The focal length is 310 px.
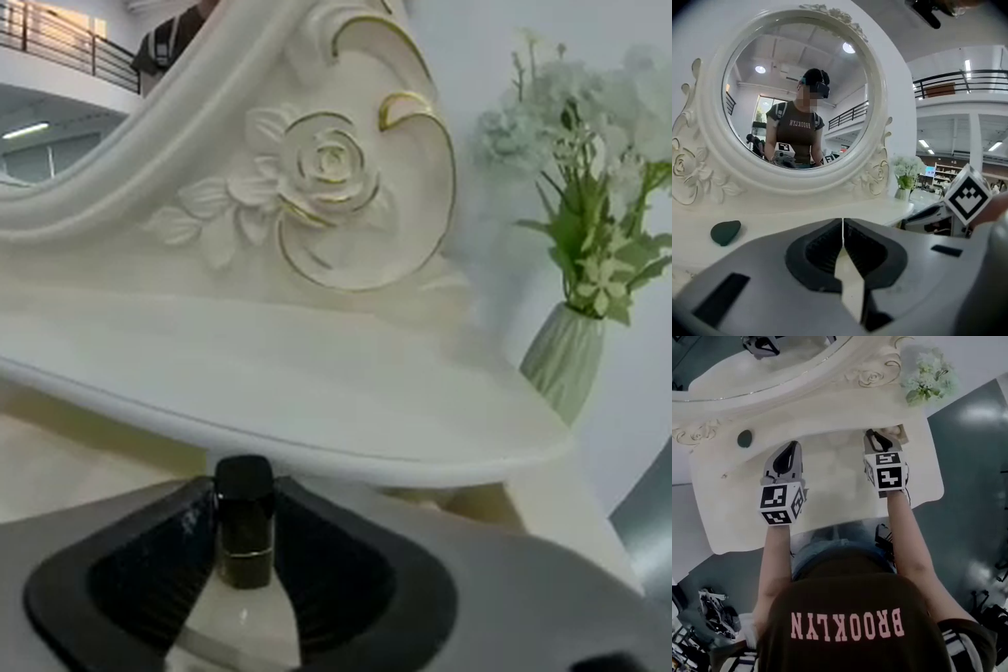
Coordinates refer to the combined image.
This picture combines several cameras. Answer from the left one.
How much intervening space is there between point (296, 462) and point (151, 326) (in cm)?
13.0

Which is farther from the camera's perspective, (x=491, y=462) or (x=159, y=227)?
(x=159, y=227)

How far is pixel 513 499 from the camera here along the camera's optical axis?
0.446ft

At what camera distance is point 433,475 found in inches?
4.43

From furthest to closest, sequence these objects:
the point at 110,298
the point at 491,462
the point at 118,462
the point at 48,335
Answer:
1. the point at 110,298
2. the point at 118,462
3. the point at 48,335
4. the point at 491,462

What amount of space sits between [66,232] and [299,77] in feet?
0.671

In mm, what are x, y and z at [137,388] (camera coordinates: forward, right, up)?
(119, -88, -25)

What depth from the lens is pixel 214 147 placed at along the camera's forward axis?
0.171m

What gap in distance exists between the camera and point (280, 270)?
0.701ft

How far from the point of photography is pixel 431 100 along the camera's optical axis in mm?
169

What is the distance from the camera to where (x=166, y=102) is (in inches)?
5.67

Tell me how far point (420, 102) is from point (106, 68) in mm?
6387

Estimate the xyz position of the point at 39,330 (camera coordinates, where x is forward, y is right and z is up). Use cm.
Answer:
(14.1, -18.8, 0.2)

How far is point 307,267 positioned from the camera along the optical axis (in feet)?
0.692

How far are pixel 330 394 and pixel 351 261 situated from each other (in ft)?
0.341

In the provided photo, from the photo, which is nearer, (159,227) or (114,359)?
(114,359)

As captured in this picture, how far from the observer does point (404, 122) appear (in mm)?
175
